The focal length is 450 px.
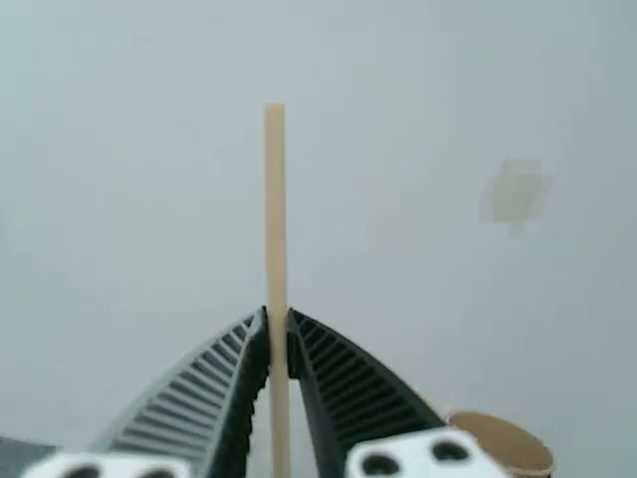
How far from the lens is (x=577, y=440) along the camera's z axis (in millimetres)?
538

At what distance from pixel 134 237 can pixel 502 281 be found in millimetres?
404

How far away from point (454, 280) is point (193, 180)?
30.2 centimetres

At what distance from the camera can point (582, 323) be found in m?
0.507

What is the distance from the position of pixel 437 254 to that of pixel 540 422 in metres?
0.244

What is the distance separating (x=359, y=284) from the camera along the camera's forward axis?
19.52 inches

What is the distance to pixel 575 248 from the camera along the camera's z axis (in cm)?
48.9

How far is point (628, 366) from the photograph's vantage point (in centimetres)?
51.7

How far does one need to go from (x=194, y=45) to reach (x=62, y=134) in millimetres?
168

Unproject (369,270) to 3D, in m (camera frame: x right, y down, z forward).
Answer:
(0.057, 0.030, 0.493)

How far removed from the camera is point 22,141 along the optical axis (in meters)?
0.473

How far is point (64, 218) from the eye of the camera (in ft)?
1.590

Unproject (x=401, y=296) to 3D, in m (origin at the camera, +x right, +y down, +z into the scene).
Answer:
(0.093, 0.059, 0.499)

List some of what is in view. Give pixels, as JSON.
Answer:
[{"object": "single wooden chopstick", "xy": [274, 220]}]

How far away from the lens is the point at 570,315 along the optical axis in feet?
1.657
